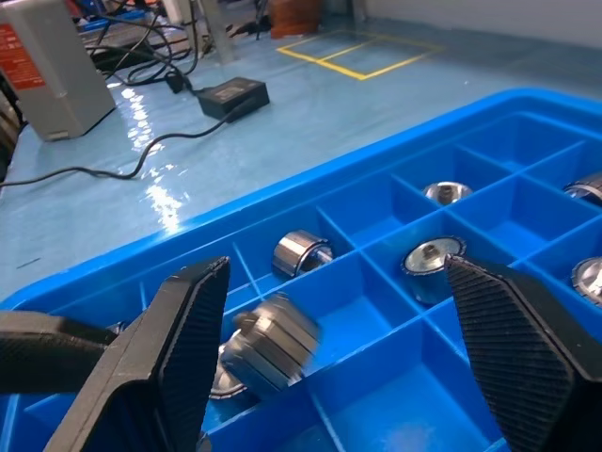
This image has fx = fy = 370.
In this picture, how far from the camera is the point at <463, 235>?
18.9 cm
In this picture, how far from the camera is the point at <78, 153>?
49.5 cm
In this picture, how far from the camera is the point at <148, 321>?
6.9 cm
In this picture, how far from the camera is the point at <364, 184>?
22.2 cm
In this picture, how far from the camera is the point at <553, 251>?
16.8 cm
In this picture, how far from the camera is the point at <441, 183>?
23.1 cm
